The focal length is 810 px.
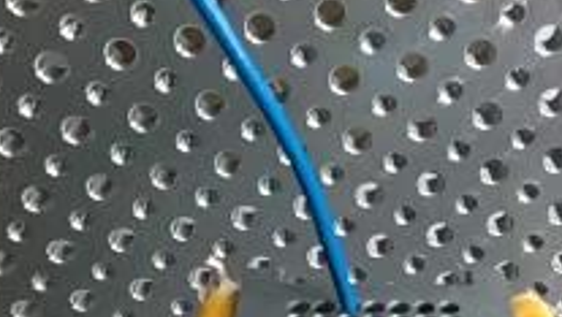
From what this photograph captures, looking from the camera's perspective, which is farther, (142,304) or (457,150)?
(142,304)

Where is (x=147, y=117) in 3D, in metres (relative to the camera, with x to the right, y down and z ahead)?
(-0.039, -0.012, 0.250)

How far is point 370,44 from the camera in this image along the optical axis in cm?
23.5

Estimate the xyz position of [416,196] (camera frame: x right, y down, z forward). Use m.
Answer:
(0.043, 0.012, 0.255)

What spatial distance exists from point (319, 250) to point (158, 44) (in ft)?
0.28

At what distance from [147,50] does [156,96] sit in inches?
0.55

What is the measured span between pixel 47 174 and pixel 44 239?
0.080ft

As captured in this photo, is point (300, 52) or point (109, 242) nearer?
point (300, 52)

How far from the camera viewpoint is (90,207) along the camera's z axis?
261 mm

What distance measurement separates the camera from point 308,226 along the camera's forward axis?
26.1 centimetres

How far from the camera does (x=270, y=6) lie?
0.23 metres

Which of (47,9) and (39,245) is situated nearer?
(47,9)

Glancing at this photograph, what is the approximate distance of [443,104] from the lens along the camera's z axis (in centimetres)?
24.0

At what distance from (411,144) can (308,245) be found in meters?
0.05

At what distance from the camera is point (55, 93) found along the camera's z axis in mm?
244

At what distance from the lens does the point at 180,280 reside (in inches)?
10.77

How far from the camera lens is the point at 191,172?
25.4 centimetres
